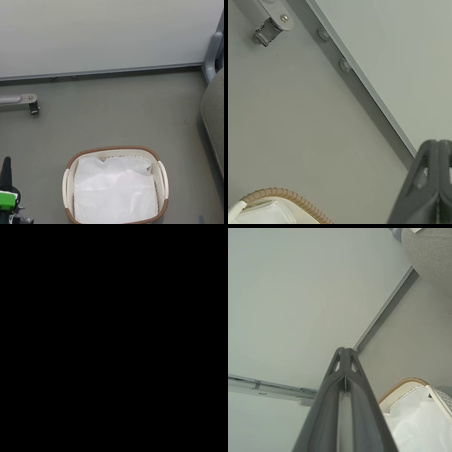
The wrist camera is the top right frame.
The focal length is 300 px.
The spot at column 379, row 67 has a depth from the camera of seventy-nine centimetres.
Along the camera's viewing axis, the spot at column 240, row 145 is sixty-two centimetres out.
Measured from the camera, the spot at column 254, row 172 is sixty-two centimetres away.
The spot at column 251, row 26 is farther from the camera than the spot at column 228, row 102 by twelve centimetres.
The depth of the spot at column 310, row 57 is eighty-seven centimetres.
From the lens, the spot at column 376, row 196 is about eighty-three centimetres away.
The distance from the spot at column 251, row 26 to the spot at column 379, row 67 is thirty centimetres.
